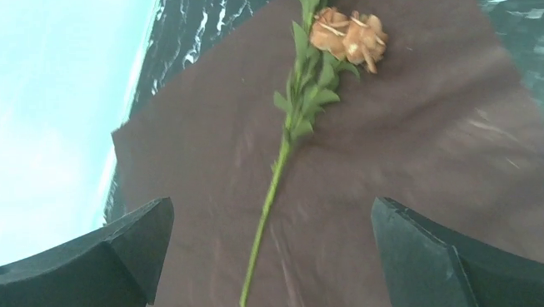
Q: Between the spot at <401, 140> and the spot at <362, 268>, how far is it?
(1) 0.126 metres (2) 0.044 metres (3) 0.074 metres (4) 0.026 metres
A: 1
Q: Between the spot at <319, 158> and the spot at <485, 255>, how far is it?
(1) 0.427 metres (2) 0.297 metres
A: 2
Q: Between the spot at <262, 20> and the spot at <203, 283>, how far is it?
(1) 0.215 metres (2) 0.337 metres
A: 2
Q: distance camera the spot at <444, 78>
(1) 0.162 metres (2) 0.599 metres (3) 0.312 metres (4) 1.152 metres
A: 3
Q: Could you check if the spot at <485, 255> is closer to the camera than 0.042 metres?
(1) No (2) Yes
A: 1
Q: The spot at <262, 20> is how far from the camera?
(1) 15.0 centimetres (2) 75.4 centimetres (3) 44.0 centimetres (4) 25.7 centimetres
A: 3
